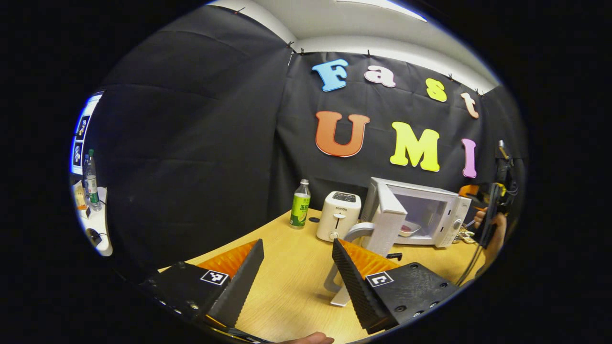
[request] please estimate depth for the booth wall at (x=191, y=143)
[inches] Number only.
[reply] 20.2
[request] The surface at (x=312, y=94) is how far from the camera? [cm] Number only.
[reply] 86.5
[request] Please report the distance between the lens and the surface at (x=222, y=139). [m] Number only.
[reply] 0.624
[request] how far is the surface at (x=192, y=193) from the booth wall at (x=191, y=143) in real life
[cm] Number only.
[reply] 25.3
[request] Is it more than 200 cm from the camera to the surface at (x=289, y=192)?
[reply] no
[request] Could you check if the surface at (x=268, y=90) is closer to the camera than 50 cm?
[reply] no
